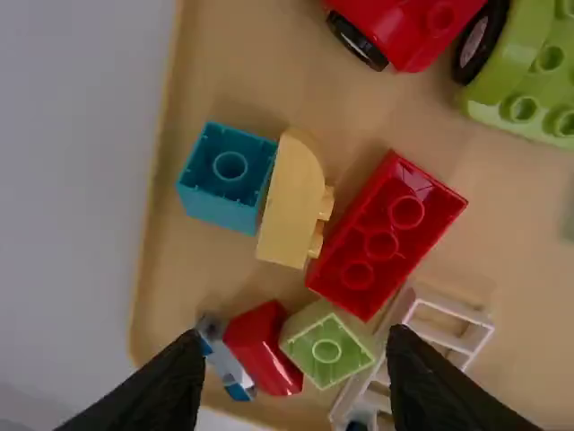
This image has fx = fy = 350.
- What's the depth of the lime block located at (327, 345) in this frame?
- 16.2 cm
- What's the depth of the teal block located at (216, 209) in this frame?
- 13.9 cm
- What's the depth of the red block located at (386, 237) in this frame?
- 14.2 cm
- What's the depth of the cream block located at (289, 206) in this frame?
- 13.0 cm
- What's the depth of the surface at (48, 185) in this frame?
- 17.7 cm
